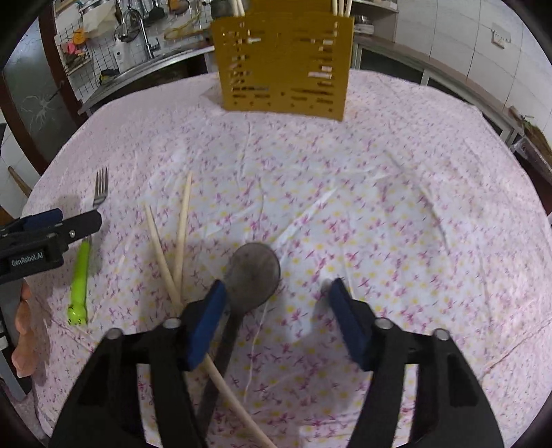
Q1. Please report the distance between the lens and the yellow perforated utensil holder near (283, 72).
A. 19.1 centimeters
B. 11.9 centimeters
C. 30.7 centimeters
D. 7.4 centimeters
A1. A

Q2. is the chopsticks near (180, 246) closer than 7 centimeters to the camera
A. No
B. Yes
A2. A

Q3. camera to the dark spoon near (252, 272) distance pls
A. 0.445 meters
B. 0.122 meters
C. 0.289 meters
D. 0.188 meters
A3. B

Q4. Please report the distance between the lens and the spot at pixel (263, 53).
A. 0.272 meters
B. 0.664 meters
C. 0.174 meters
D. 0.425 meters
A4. C

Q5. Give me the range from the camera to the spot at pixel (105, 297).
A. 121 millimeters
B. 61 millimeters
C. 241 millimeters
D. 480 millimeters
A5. A

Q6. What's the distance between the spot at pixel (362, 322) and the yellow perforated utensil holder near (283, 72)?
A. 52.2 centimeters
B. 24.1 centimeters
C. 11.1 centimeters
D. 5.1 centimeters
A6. B

